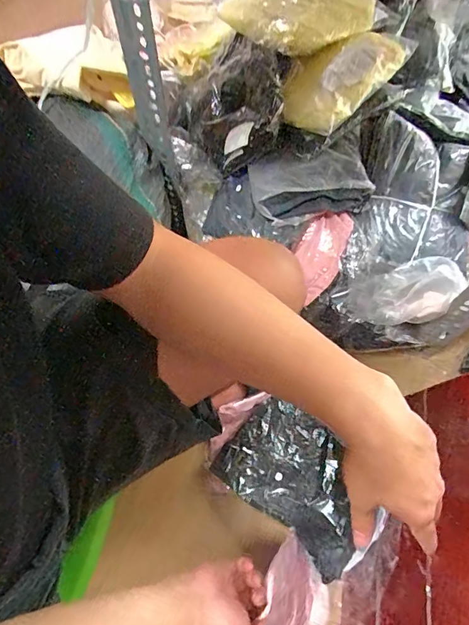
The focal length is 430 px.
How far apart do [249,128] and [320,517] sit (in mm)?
677

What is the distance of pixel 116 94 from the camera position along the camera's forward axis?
779mm

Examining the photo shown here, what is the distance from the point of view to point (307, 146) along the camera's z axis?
2.396 ft

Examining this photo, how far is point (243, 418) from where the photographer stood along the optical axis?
0.78 m

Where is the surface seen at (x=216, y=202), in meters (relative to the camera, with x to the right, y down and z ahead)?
(-0.036, -0.222, 0.862)

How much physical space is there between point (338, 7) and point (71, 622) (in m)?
0.95

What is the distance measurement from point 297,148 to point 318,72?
0.417ft

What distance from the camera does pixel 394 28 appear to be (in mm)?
756

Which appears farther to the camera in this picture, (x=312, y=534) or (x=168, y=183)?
(x=168, y=183)

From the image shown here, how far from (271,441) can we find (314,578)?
21.9cm

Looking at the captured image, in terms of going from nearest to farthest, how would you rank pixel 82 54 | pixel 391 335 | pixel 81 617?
1. pixel 81 617
2. pixel 82 54
3. pixel 391 335

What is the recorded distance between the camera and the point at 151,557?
0.72m

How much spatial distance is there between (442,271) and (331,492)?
41.4cm

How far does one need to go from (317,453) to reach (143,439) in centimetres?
39.0

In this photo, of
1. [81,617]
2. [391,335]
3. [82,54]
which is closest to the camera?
[81,617]

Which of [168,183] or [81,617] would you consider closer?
[81,617]

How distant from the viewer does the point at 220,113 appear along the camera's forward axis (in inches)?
31.69

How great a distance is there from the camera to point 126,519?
0.76 meters

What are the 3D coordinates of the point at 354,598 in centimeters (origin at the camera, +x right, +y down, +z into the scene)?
(18.4, 43.7, 64.9)

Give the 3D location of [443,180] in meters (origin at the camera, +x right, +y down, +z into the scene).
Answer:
(0.368, -0.231, 0.752)

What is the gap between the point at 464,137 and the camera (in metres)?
0.75

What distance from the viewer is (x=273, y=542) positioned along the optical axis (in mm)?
711

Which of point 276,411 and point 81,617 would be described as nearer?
point 81,617
